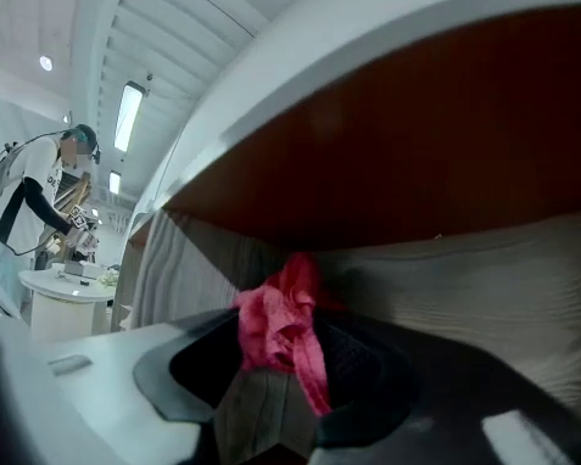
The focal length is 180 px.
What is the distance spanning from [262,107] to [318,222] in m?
0.067

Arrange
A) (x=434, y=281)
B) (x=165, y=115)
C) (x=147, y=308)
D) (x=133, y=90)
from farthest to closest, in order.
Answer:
(x=165, y=115) → (x=133, y=90) → (x=434, y=281) → (x=147, y=308)

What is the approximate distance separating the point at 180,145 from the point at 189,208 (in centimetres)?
133.7

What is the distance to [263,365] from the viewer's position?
9.7 cm

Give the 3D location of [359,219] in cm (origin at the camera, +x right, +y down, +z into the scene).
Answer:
(3.5, -0.6, 9.0)

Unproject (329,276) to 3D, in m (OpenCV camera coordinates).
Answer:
(0.034, 0.039, 0.161)

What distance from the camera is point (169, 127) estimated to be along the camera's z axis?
1.847 metres

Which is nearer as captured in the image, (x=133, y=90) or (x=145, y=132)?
(x=133, y=90)

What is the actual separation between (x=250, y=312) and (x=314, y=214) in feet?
0.212

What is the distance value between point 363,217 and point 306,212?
2.9 centimetres

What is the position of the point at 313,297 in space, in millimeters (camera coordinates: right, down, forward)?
(12, 34, 94)

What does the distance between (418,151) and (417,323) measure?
11.9 cm

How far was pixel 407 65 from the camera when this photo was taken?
2.1 cm

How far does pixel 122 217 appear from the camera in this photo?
10.410ft

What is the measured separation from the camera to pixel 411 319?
0.111 meters

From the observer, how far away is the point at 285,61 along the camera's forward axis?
0.368m

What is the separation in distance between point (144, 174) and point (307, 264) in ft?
13.216

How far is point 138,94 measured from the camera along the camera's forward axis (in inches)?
40.17

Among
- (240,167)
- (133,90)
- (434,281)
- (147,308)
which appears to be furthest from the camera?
(133,90)

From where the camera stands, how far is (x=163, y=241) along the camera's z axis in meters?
0.089

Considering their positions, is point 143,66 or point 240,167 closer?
point 240,167

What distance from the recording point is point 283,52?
40.7cm
